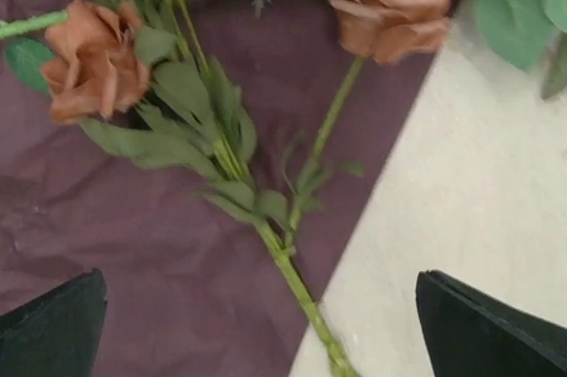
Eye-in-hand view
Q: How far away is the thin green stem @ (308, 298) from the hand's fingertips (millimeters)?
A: roughly 144 mm
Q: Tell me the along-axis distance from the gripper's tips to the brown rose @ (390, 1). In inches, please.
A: Roughly 4 in ahead of the tips.
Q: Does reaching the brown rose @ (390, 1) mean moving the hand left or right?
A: Confirmed: right.
